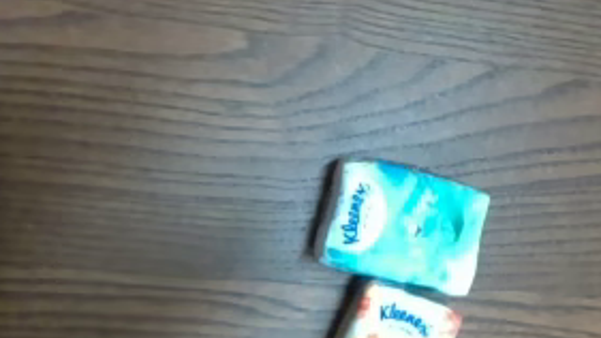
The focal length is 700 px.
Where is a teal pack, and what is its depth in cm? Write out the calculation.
Location: (401, 232)
Endpoints: (327, 208), (478, 242)
Span in the image = √((478 − 327)² + (242 − 208)²) = 155 px
Physical span ≈ 7.4 cm
Distance from the camera = focal length × physical span / span in the image = 700 × 7.4 / 155 = 33.4 cm
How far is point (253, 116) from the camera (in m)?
0.342
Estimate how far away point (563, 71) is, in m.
0.376
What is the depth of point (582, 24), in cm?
37.8
